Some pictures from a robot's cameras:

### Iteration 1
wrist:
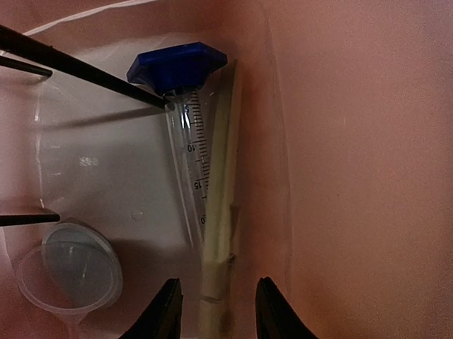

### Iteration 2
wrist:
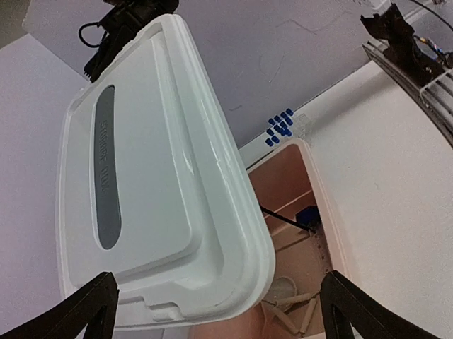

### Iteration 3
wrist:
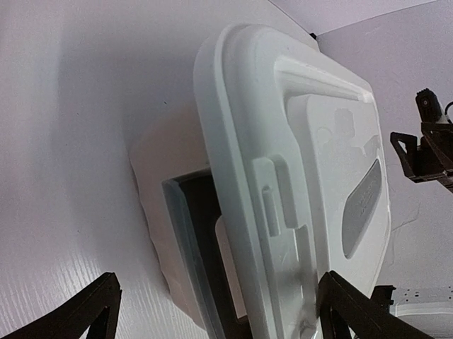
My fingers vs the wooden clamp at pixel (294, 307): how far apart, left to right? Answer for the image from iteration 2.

Just about 11.8 cm right.

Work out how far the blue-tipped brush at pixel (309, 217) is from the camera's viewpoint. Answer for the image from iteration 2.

That's 37.3 cm.

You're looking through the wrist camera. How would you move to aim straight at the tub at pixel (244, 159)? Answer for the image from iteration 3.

Shift 0.7 cm right and 6.0 cm up.

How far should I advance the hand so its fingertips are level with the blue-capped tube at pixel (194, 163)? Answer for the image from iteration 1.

The blue-capped tube at pixel (194, 163) is 5.5 cm ahead.

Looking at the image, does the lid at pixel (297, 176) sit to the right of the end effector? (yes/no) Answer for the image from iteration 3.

Yes.

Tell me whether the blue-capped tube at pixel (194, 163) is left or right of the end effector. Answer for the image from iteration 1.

Going by the photo, left.

